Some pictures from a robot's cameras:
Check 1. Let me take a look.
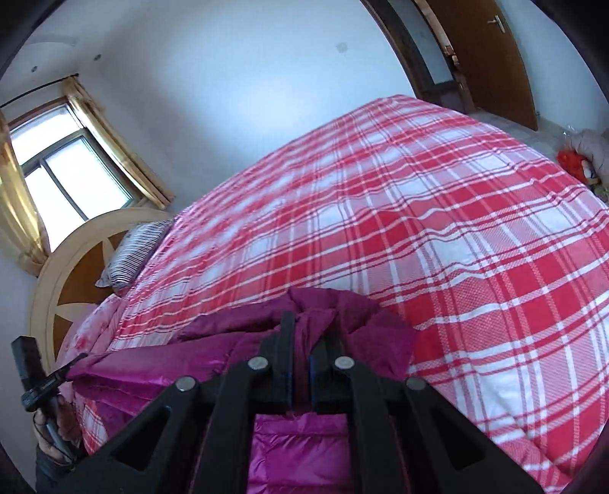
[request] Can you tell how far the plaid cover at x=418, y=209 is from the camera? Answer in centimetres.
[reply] around 30.7cm
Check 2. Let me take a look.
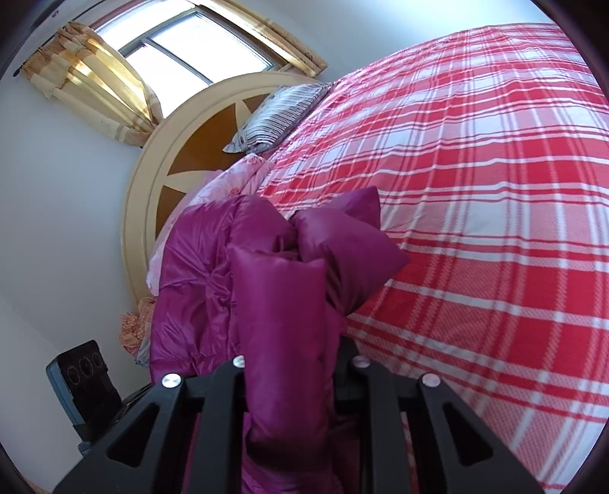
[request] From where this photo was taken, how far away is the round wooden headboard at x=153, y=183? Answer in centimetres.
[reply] around 93.5cm
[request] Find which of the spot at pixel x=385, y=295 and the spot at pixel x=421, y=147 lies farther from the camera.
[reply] the spot at pixel x=421, y=147
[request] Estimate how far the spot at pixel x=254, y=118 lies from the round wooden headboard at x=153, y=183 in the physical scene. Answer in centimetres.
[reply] around 60.3cm
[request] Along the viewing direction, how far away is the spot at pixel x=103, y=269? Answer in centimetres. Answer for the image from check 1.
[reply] around 115.5cm
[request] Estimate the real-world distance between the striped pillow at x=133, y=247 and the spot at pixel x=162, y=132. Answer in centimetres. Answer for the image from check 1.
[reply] around 149.0cm
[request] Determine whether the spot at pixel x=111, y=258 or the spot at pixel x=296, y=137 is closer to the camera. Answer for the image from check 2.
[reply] the spot at pixel x=296, y=137
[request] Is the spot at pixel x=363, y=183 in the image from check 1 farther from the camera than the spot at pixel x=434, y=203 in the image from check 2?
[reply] yes
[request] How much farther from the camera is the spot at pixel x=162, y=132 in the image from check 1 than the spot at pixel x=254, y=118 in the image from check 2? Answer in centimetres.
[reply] 84.5cm
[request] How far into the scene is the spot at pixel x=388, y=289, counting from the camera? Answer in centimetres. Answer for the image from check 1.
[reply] around 25.7cm
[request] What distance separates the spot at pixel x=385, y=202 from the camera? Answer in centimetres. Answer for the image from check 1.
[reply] around 36.5cm
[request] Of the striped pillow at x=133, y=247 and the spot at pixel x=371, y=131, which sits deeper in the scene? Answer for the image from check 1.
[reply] the striped pillow at x=133, y=247
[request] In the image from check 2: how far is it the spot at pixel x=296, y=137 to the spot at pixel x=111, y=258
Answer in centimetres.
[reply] around 104.3cm
